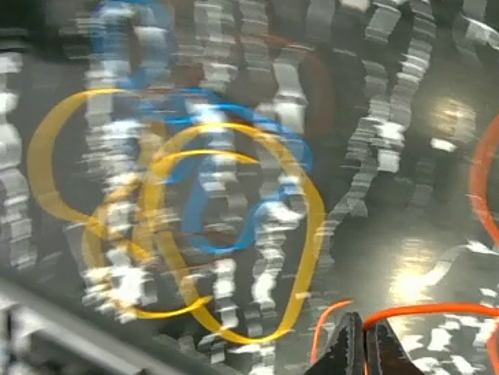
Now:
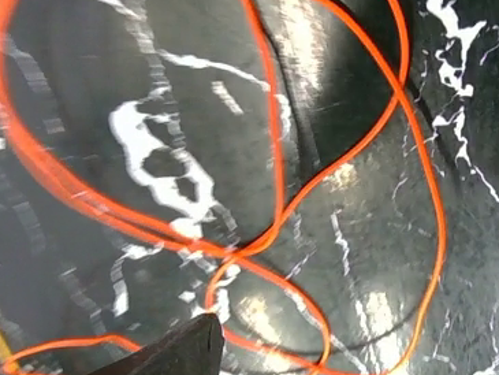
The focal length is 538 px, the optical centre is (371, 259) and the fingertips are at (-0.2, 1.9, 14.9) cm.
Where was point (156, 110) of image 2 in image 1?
out of view
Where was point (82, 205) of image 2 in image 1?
[467, 203]
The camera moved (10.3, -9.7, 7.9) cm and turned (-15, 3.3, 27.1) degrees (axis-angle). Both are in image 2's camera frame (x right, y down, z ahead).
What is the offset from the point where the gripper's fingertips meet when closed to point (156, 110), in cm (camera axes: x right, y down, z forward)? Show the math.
Match in image 1: out of view, so can't triangulate
Depth by eye ≈ 16.0 cm
Right of the camera = (x - centre x) · depth / focal length = (156 - 371) · 16.0 / 538 = -6.4 cm
Down from the camera = (y - centre y) · depth / focal length = (110 - 259) · 16.0 / 538 = -4.4 cm
Offset = (right, down, depth) - fingertips = (-6.4, -4.4, 16.0) - (-0.2, 1.9, 14.9) = (-6.2, -6.3, 1.1) cm
Between the fingers? no
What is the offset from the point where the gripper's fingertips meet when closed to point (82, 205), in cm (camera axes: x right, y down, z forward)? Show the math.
Match in image 1: (467, 203)
Lens distortion: small
With the camera's turn undone = (467, 203) rotated by (15, -3.3, -27.1) degrees = (370, 25)
Parallax in x = 370 - 82 = 288 px
Pixels from centre = 370 - 371 = -1 px
Depth = (focal length · move right - pixels from centre · move ahead) / parallax = (538 · 10.3 - (-1) · 7.9) / 288 = (5541.4 - (-7.9)) / 288 = 5549.3 / 288 = 19.3 cm
Right of the camera = (x - centre x) · depth / focal length = (82 - 371) · 19.3 / 538 = -10.4 cm
Down from the camera = (y - centre y) · depth / focal length = (205 - 259) · 19.3 / 538 = -1.9 cm
Offset = (right, down, depth) - fingertips = (-10.4, -1.9, 19.3) - (-0.2, 1.9, 14.9) = (-10.2, -3.8, 4.4) cm
Between the fingers? no
